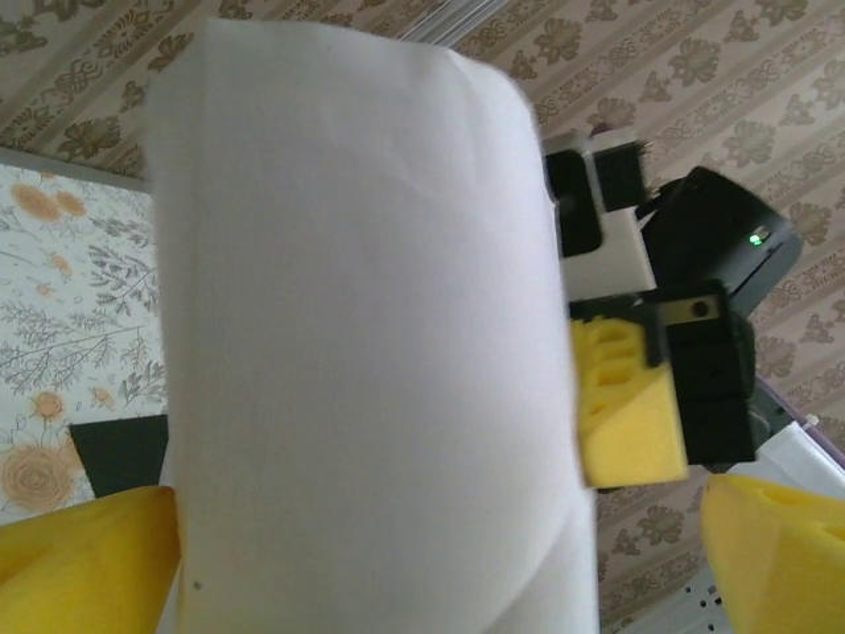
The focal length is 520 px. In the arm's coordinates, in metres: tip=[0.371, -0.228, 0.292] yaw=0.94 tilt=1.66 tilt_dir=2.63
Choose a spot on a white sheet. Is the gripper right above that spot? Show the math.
White sheet: at (374, 456)
Where the gripper would land: (436, 506)
Gap right in the picture ≈ -0.018 m
Gap up in the picture ≈ -0.007 m, after correcting for the viewing angle (in raw pixels, the point is above the landing spot)
Picture right, in the arm's axes = (cos(yaw), sin(yaw)) = (cos(0.94), sin(0.94)) = (0.590, 0.808)
Picture up, in the arm's axes = (-sin(yaw), cos(yaw)) = (-0.808, 0.590)
Move = gap right × picture right + gap up × picture up = -0.018 × (0.590, 0.808) + (-0.007) × (-0.808, 0.590) = (-0.005, -0.019) m
Goal = tip + move = (0.371, -0.228) + (-0.005, -0.019) = (0.366, -0.247) m
Length of the move = √((-0.005)² + (-0.019)²) = 0.01965 m
Lined up (within 0.02 m)? 0.01965 < 0.02, so yes
